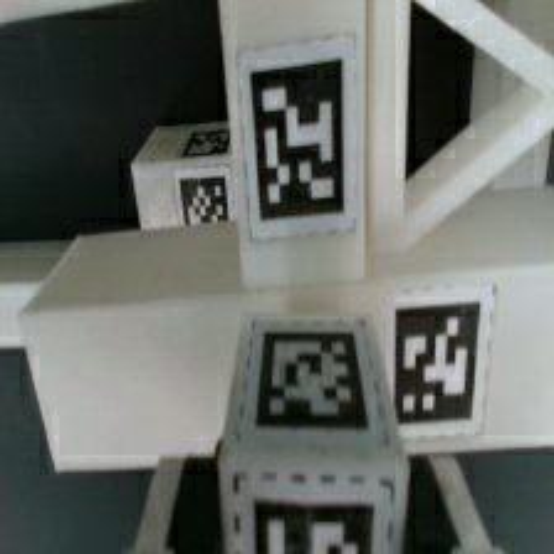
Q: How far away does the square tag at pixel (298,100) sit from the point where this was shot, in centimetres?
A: approx. 8.5 centimetres
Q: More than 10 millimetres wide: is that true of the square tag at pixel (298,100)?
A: yes
